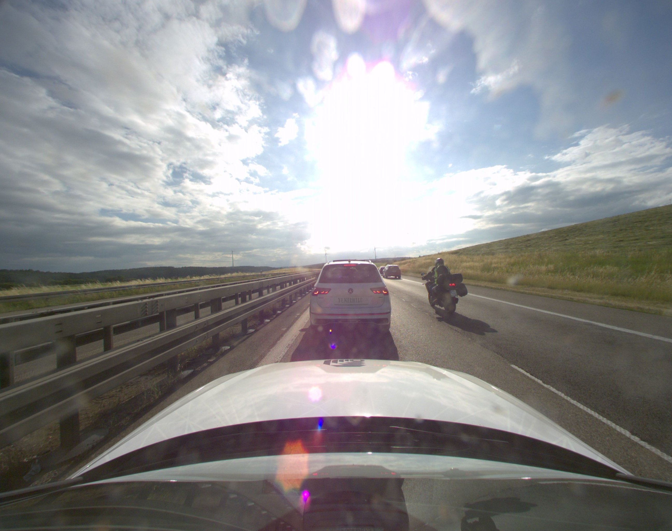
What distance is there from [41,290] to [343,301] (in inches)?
734

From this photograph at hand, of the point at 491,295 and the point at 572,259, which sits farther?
the point at 572,259

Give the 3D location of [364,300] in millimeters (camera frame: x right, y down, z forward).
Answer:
(510, 769, 5419)

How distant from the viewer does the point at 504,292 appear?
13841 millimetres

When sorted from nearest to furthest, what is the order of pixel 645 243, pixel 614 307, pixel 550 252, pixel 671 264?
pixel 614 307 < pixel 671 264 < pixel 645 243 < pixel 550 252

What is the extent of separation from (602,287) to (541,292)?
3056mm

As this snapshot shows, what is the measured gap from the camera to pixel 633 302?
984 centimetres

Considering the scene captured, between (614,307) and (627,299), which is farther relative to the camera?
(627,299)

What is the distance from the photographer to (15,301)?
1239cm

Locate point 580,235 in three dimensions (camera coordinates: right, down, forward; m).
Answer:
(43.83, -5.10, 46.03)

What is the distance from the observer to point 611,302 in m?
9.28

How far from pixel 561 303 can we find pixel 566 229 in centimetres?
7121

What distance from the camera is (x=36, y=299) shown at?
43.3ft

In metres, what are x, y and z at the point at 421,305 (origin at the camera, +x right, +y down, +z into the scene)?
(3.05, 1.53, 9.46)

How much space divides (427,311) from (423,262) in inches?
2257

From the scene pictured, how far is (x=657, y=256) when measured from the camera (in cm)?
1739

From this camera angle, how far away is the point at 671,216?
129ft

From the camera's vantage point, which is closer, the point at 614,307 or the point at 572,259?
the point at 614,307

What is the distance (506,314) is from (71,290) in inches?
933

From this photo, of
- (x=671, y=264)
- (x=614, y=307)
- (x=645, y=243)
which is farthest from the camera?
(x=645, y=243)

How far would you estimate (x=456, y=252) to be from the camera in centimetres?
7646

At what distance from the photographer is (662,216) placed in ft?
139

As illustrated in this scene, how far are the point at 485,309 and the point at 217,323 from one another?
795 centimetres
